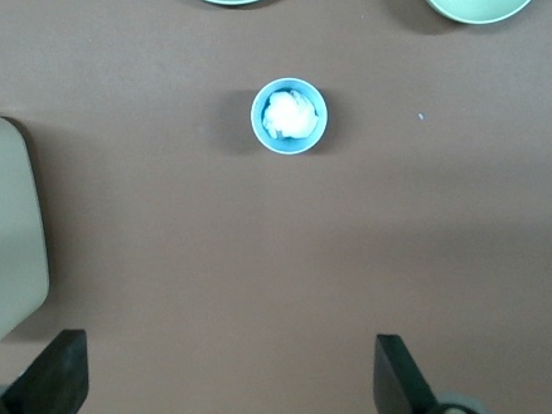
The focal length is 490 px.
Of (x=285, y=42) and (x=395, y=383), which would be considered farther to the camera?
(x=285, y=42)

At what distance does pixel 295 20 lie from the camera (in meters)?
0.551

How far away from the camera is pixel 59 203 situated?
59.8 cm

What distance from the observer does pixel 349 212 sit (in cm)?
59.4

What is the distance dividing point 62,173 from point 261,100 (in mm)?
266

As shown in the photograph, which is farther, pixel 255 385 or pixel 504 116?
pixel 255 385

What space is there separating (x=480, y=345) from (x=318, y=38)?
0.427 meters

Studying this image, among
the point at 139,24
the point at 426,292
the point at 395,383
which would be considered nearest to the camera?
the point at 395,383

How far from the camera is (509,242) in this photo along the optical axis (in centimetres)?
59.8

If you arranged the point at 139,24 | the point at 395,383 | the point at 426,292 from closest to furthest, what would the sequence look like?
the point at 395,383 < the point at 139,24 < the point at 426,292

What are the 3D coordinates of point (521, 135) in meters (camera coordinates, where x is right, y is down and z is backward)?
(0.286, -0.084, -0.572)

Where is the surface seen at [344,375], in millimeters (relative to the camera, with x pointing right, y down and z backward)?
(87, 214, -636)

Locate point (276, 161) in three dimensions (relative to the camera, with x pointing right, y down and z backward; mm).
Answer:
(0, -55, -583)

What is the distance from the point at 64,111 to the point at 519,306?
60.4 centimetres

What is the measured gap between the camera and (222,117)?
57.4 centimetres

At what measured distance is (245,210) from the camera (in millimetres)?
596

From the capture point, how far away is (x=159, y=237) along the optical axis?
605 millimetres

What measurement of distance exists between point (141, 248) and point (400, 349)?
50.8cm

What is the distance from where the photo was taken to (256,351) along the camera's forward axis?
632mm

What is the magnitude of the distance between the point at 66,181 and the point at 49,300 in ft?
0.514

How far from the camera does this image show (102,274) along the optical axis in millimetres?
616

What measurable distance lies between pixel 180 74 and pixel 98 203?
188 millimetres

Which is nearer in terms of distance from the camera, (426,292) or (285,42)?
(285,42)
